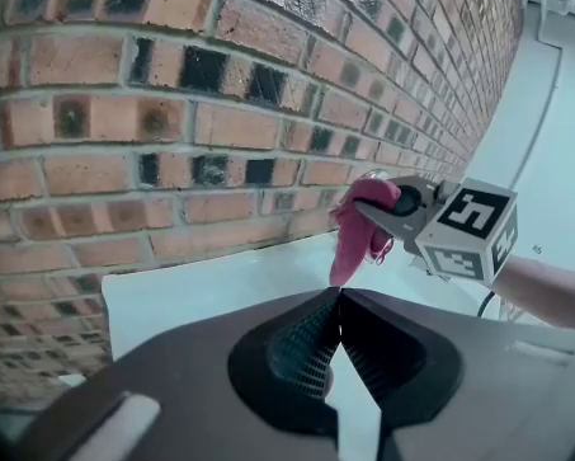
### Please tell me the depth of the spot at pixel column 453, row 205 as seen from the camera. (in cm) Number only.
13.1

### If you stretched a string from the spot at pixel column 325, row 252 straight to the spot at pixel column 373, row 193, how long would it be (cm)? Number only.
25.9

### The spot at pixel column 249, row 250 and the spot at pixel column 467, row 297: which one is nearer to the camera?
spot at pixel column 249, row 250

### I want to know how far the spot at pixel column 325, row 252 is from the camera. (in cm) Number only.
46.4

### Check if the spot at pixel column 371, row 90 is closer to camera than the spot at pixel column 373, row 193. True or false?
False

